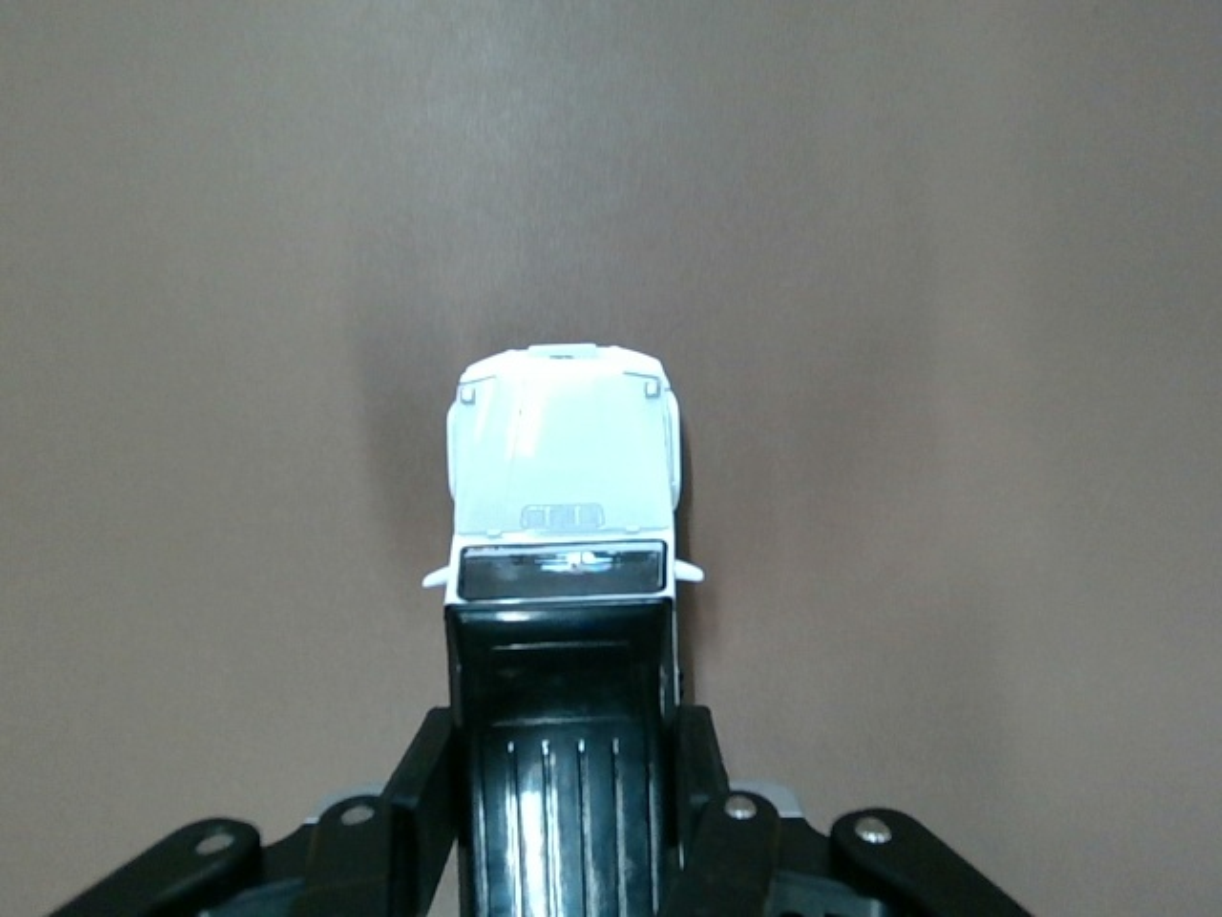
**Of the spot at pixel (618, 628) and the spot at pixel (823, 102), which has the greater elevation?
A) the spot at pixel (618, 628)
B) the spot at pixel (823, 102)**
A

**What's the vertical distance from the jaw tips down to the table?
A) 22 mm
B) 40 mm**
A

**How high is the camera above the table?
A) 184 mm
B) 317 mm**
A

